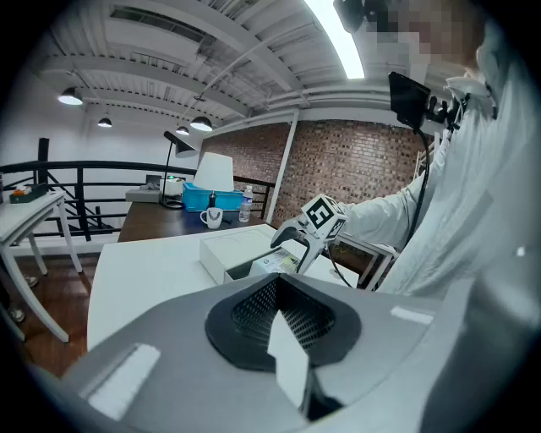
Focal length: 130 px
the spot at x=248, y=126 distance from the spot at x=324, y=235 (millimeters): 3758
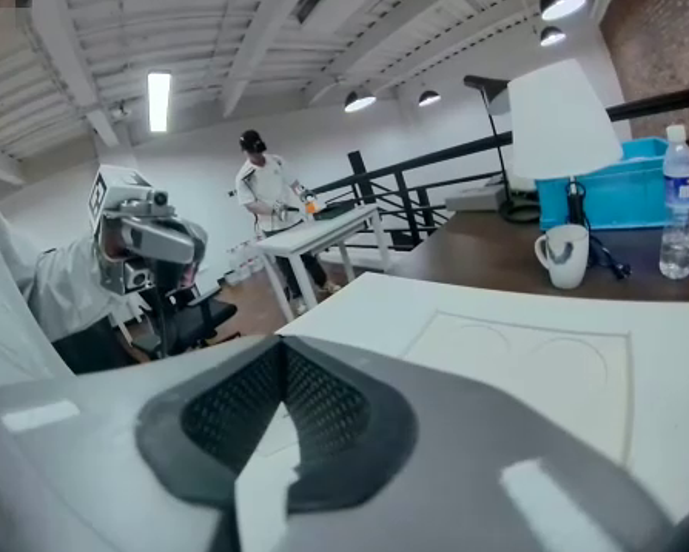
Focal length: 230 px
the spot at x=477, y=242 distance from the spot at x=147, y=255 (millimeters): 735
